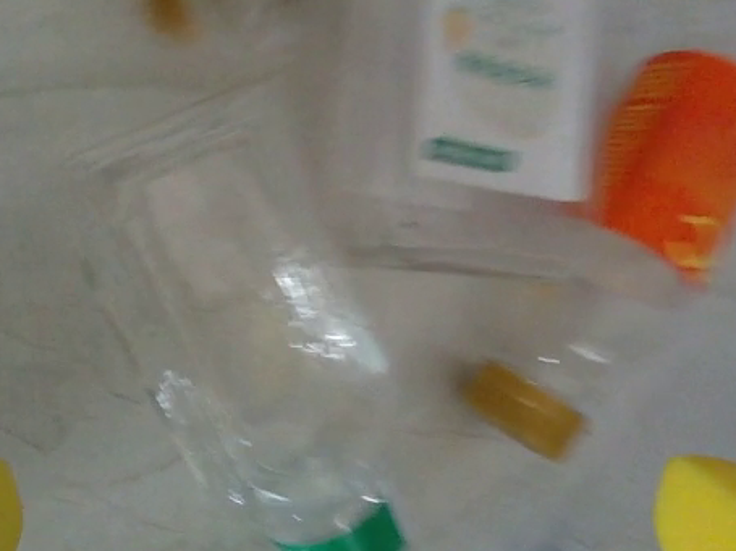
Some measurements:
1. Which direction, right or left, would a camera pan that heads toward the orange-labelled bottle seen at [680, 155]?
Right.
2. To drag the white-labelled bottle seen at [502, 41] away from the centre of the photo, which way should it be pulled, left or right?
Right.
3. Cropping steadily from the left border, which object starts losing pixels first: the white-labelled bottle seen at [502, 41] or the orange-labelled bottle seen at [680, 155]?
The white-labelled bottle.
